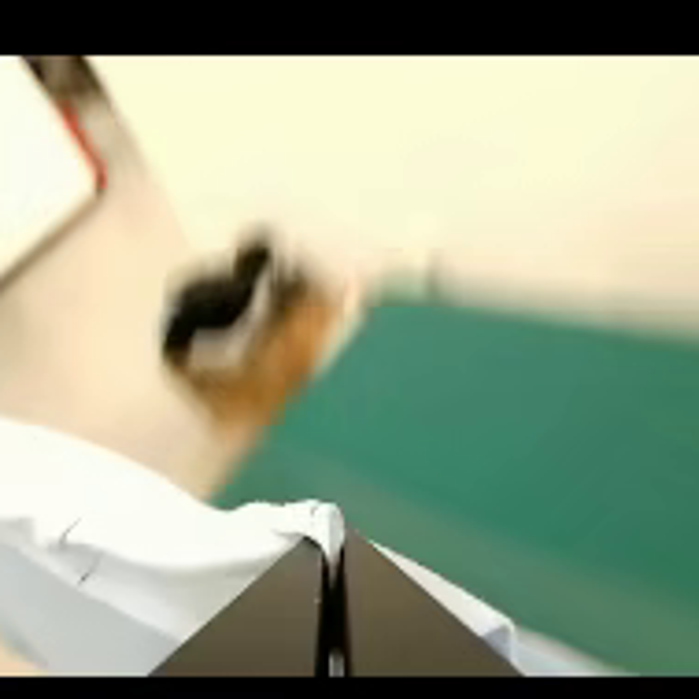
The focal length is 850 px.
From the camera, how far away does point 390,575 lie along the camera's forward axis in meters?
0.14

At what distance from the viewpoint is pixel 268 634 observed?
116mm

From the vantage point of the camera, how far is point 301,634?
0.12m

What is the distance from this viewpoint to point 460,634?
116mm

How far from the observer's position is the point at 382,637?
0.381 feet

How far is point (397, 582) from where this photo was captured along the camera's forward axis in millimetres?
135

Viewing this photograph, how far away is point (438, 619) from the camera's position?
0.12 m

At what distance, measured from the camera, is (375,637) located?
0.12 metres

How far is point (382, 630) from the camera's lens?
118 mm
